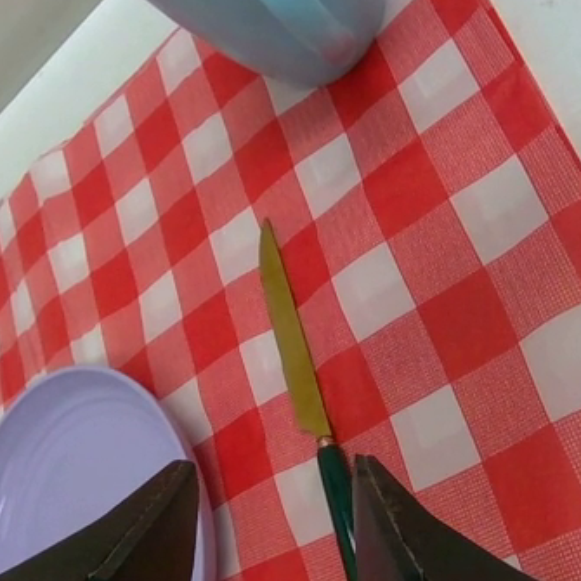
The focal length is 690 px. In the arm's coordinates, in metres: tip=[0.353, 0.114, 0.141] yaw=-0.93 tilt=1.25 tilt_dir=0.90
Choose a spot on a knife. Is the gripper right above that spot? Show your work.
Knife: pixel (299, 347)
Going straight down, the gripper lands at: (488, 512)
Gap right in the image: about -0.074 m
Gap up in the image: about 0.074 m
Image right, in the arm's axes = (cos(yaw), sin(yaw)) = (cos(-0.93), sin(-0.93)) = (0.598, -0.802)
Image up, in the arm's axes = (-sin(yaw), cos(yaw)) = (0.802, 0.598)
Move = gap right * image right + gap up * image up = -0.074 * (0.598, -0.802) + 0.074 * (0.802, 0.598) = (0.015, 0.104) m
Goal = tip + move = (0.353, 0.114) + (0.015, 0.104) = (0.368, 0.218) m
Distance to move = sqrt(0.015^2 + 0.104^2) = 0.105 m
Lined up (within 0.02 m)? 0.105 >= 0.02, so no
